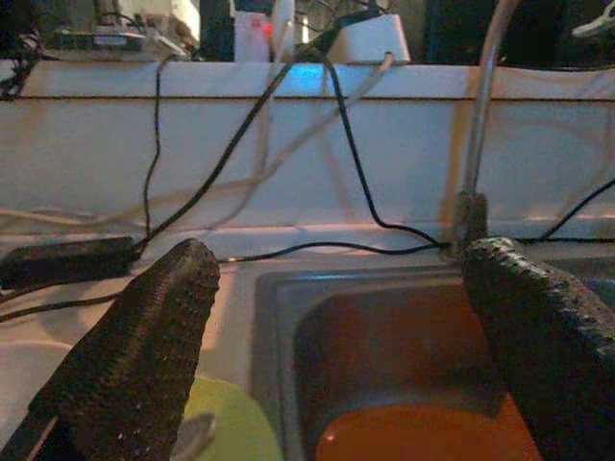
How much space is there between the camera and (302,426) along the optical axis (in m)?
0.25

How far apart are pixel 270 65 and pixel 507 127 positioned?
0.981ft

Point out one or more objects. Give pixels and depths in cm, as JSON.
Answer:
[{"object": "orange plate", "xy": [423, 444], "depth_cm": 39.8}]

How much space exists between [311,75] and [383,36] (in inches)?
3.34

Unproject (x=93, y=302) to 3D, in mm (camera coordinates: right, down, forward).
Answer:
(-218, 72, 382)

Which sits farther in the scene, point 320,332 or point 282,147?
point 282,147

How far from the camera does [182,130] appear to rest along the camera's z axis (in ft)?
1.41

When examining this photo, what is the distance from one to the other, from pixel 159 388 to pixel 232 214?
0.42 metres

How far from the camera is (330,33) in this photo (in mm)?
427

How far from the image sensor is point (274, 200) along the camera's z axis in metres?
0.48

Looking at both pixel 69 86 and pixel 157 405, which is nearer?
pixel 157 405

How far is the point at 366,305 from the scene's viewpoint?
430mm

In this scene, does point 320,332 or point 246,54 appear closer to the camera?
point 320,332

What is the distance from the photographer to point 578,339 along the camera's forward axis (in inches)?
2.43

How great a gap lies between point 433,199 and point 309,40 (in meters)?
0.25

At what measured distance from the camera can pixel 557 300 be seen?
0.07m

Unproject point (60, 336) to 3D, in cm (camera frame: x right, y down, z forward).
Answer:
(-22.0, 9.3, 33.3)

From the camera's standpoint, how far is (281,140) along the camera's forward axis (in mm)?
450
